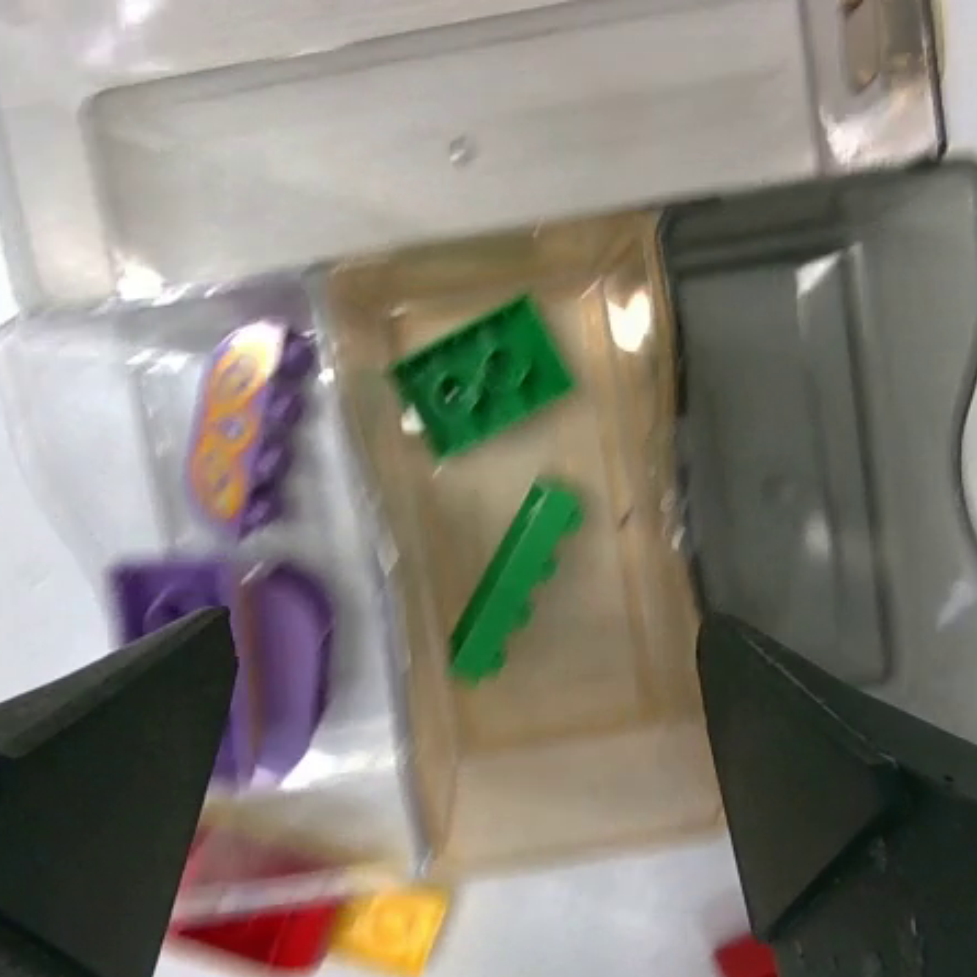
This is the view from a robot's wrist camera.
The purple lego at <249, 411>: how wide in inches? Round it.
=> 1 inch
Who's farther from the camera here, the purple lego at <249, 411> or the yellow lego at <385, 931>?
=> the yellow lego
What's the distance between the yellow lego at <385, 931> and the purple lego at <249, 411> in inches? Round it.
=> 7 inches
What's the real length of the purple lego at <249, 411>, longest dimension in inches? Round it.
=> 2 inches
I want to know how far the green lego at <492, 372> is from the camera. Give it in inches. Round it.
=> 10 inches
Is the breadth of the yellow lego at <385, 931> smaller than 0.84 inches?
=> no
